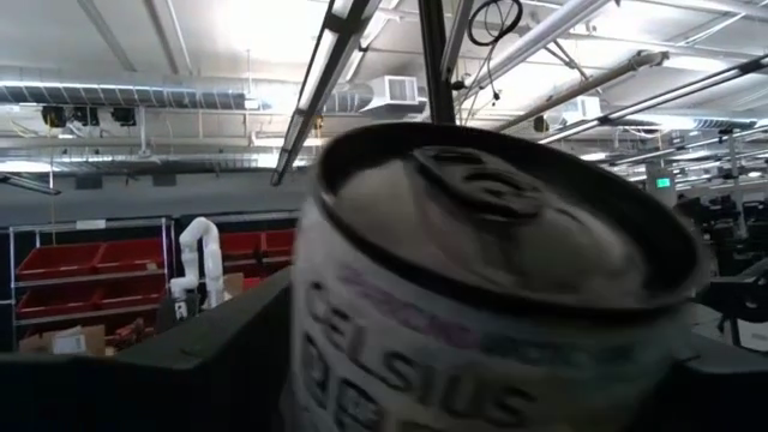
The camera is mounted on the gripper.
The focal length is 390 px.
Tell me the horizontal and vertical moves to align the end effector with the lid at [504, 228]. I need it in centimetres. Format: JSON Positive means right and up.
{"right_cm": 1.0, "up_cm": 3.1}
